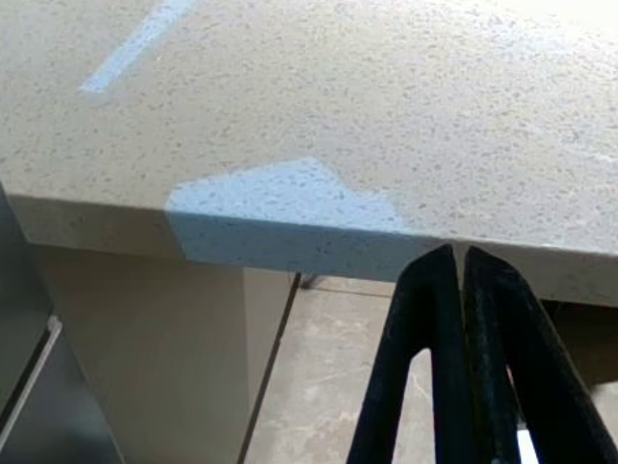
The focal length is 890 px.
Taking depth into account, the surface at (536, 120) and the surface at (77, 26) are 356mm apart.
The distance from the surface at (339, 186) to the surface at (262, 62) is 152mm.
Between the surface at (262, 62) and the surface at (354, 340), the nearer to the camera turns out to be the surface at (262, 62).
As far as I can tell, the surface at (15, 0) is 740mm from the camera.
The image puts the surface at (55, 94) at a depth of 628mm.
